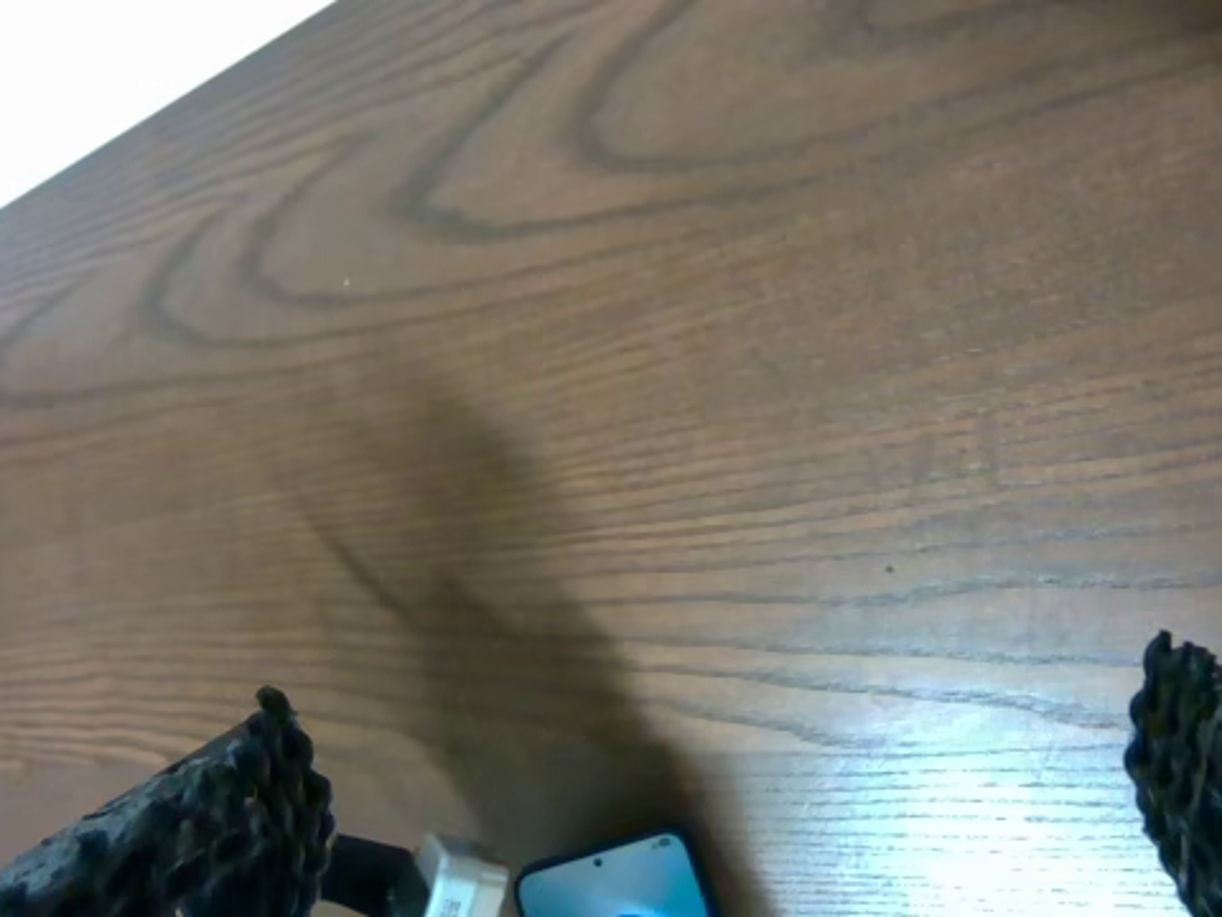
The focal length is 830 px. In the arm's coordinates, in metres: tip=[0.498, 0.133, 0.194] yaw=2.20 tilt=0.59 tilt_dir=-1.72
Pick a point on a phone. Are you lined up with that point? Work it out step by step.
Phone: at (630, 880)
Where the gripper would land: (960, 548)
Gap right in the picture ≈ -0.121 m
Gap up in the picture ≈ -0.138 m
Picture right, in the arm's axes = (cos(yaw), sin(yaw)) = (cos(2.20), sin(2.20)) = (-0.589, 0.808)
Picture up, in the arm's axes = (-sin(yaw), cos(yaw)) = (-0.808, -0.589)
Move = gap right * picture right + gap up * picture up = -0.121 * (-0.589, 0.808) + (-0.138) * (-0.808, -0.589) = (0.183, -0.016) m
New position = tip + move = (0.498, 0.133) + (0.183, -0.016) = (0.681, 0.117) m
Length of the move = sqrt(0.183^2 + (-0.016)^2) = 0.184 m
Lined up (within 0.02 m)? 0.184 >= 0.02, so no
